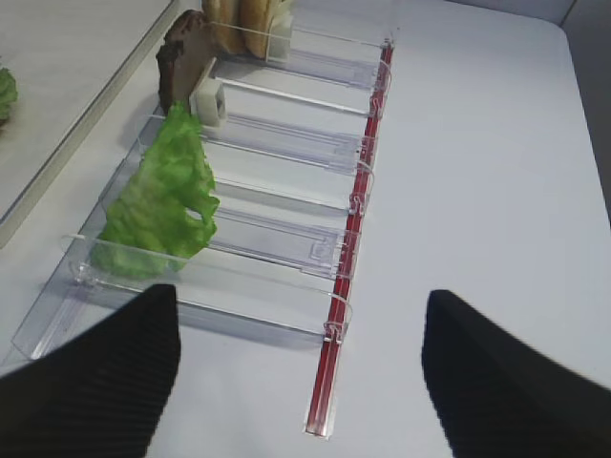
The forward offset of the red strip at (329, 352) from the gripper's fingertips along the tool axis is 13.6 centimetres.
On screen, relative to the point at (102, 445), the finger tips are higher.
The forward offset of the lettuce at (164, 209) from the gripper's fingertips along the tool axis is 15.9 centimetres.
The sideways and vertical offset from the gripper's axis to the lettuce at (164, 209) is 8.5 centimetres to the left and 3.2 centimetres down.
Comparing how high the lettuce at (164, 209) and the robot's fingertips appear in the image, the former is higher.
